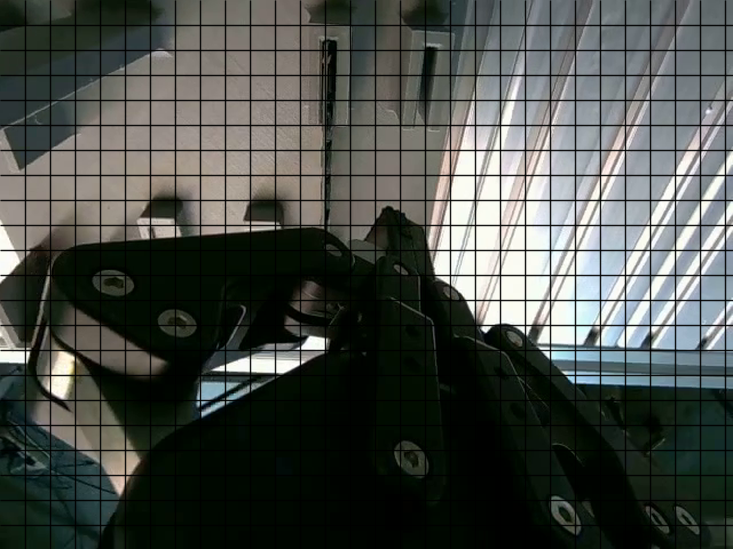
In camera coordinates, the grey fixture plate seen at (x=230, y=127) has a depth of 194 millimeters.
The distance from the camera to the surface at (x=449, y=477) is 74 millimeters.
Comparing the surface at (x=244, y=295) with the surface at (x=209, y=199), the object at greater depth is the surface at (x=209, y=199).
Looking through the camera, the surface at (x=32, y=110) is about 101 millimeters away.
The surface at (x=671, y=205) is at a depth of 234 millimeters.
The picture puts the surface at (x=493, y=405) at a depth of 85 millimeters.
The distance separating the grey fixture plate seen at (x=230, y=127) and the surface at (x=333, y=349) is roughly 126 millimeters.
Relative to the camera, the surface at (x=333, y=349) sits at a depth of 111 millimeters.
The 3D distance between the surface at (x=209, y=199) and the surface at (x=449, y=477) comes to 178 millimeters.
